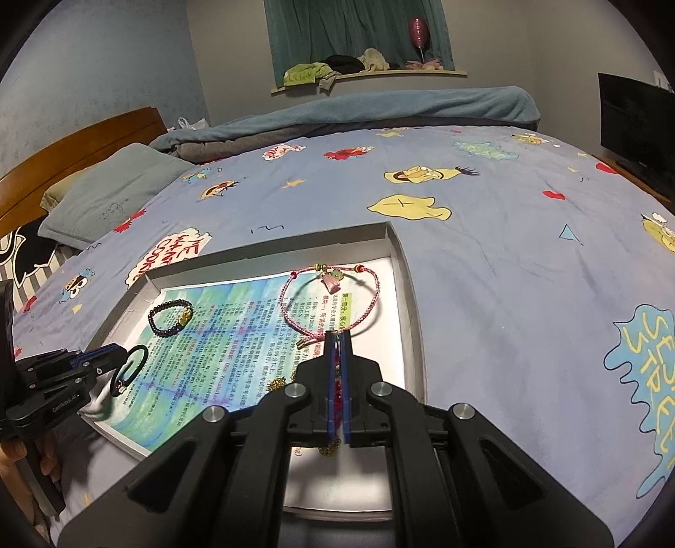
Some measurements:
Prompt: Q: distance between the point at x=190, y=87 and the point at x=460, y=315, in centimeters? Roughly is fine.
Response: 252 centimeters.

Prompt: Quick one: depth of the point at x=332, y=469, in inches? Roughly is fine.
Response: 4 inches.

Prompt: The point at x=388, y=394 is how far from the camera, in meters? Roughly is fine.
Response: 0.07 meters.

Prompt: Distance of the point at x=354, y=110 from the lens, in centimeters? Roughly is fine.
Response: 88 centimeters.

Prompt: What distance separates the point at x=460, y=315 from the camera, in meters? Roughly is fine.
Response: 0.16 meters.

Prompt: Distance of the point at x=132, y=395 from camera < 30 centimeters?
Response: Yes.

